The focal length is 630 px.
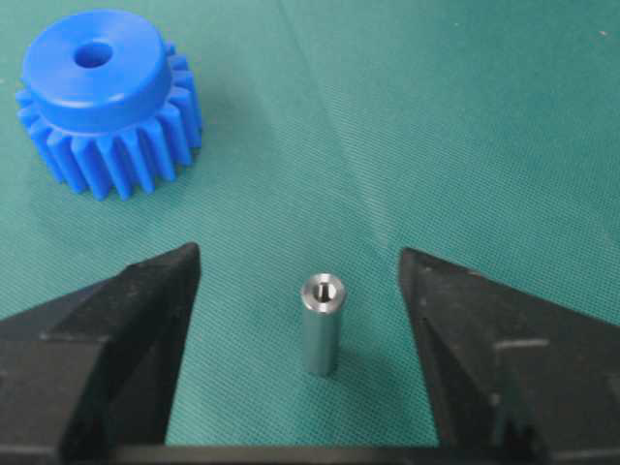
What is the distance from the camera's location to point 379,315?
0.21 m

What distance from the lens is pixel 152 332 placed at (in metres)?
0.12

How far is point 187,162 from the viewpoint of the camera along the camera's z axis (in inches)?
9.70

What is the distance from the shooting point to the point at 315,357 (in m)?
0.19

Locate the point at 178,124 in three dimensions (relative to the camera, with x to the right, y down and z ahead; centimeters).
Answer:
(-4.6, -4.3, 22.9)

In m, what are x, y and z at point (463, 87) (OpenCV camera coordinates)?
(0.068, -0.066, 0.271)

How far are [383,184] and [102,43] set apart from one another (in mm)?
115

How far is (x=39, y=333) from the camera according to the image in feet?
0.32

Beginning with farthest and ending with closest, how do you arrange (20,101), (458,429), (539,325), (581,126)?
(581,126)
(20,101)
(458,429)
(539,325)

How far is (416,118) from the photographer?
0.26 m

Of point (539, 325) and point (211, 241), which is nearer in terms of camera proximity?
point (539, 325)

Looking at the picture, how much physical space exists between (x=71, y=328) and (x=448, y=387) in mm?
76

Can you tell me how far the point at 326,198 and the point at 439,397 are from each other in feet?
0.39

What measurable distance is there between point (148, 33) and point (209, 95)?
47mm

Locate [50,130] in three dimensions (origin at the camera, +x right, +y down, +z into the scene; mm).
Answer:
(-91, -40, 224)

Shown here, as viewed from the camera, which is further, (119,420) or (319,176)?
(319,176)

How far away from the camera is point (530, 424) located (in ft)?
0.31

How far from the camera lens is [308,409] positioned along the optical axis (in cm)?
19.8

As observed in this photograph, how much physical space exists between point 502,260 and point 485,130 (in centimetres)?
6.2

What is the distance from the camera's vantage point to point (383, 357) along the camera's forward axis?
0.21m

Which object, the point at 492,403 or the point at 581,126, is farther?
the point at 581,126

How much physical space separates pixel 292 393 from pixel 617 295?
0.12 metres

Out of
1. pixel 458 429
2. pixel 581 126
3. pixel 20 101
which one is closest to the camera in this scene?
pixel 458 429
